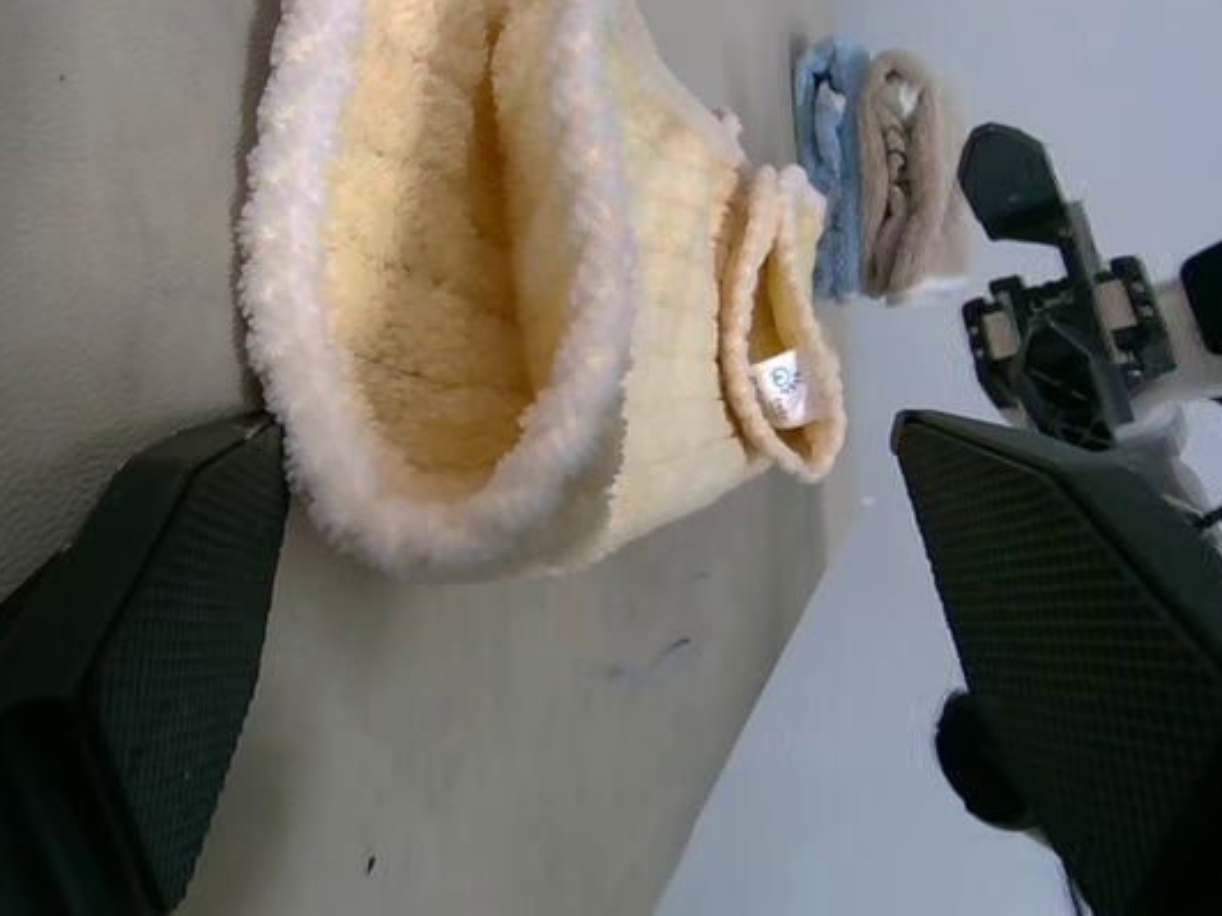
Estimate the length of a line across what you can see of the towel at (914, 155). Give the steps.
Physical size ≈ 13.6 cm
Edge pixels: (912, 55), (917, 299)
Size in pixels = √((917 − 912)² + (299 − 55)²) = 244 px
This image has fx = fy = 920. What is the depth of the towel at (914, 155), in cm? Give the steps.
Depth = focal length × physical size / size in pixels = 920 × 13.6 / 244 = 51.3 cm
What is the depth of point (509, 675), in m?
0.168
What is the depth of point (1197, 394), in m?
0.295
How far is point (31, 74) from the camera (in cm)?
8.7
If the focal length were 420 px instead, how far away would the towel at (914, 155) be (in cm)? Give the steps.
Depth = focal length × physical size / size in pixels = 420 × 13.6 / 244 = 23.4 cm
